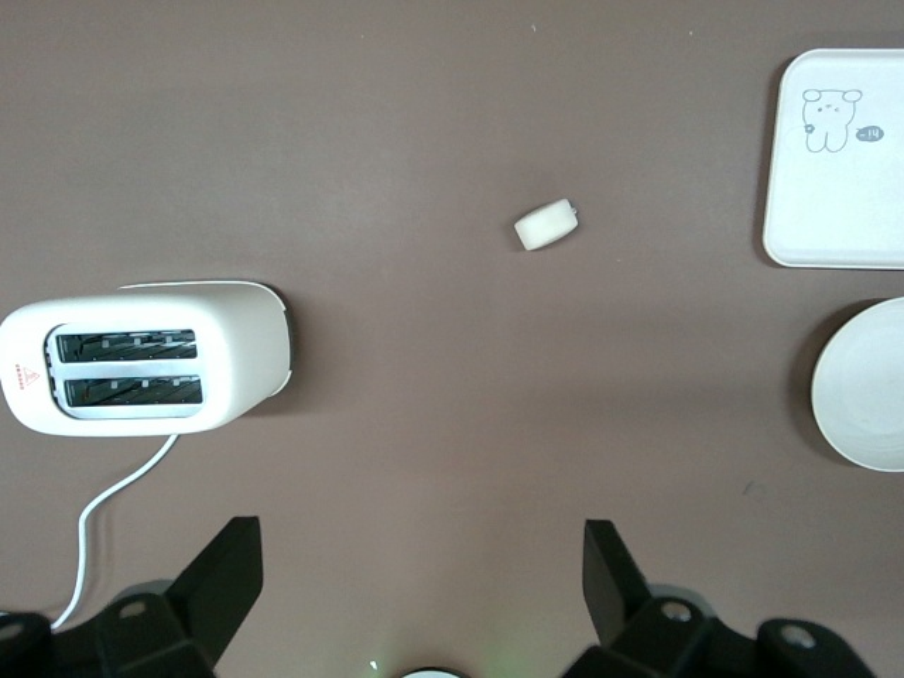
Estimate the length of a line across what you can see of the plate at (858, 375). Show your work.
True span ≈ 16.6 cm
Opposite edges: (857, 315), (857, 462)
Span in pixels = 462 - 315 = 147 px
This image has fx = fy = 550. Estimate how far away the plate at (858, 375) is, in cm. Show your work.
Depth = focal length * true span / span in pixels = 550 * 16.6 / 147 = 62.1 cm
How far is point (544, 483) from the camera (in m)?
0.658
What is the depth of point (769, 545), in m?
0.660
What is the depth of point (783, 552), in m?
0.661
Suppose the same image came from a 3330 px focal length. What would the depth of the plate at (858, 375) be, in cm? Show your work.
Depth = focal length * true span / span in pixels = 3330 * 16.6 / 147 = 376.0 cm
